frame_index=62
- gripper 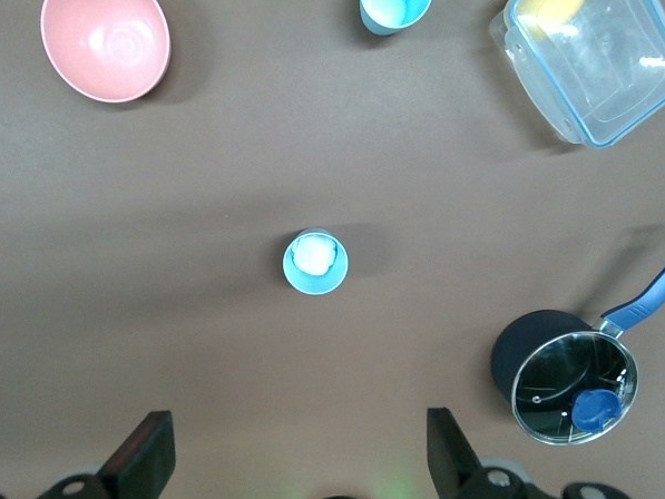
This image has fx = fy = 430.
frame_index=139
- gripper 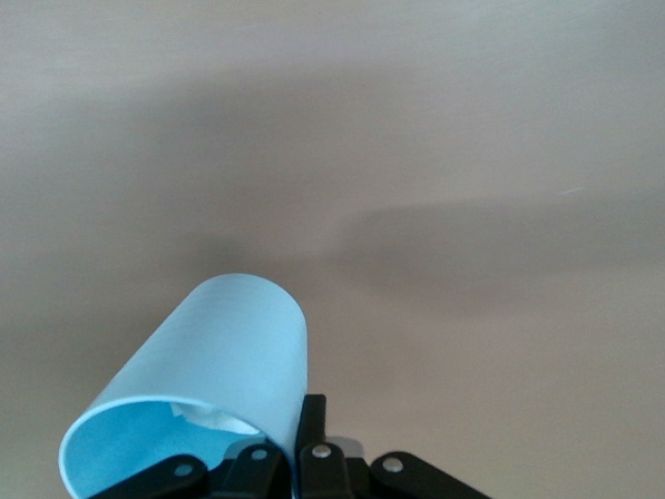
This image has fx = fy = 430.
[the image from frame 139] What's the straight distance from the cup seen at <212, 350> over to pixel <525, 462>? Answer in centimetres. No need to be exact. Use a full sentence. In the real scene, the cup seen at <212, 350> and pixel <525, 462> are separated by 32 centimetres, point to point.
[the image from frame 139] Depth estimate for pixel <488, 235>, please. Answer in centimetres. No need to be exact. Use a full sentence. Along the camera's viewing axis, pixel <488, 235> is 26 centimetres out.
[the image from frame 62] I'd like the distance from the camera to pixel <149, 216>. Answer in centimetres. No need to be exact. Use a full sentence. The z-distance from the camera to pixel <149, 216> is 57 centimetres.
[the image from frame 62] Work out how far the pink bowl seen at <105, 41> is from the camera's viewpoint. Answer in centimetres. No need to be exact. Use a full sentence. Relative to the camera, the pink bowl seen at <105, 41> sits at a depth of 50 centimetres.
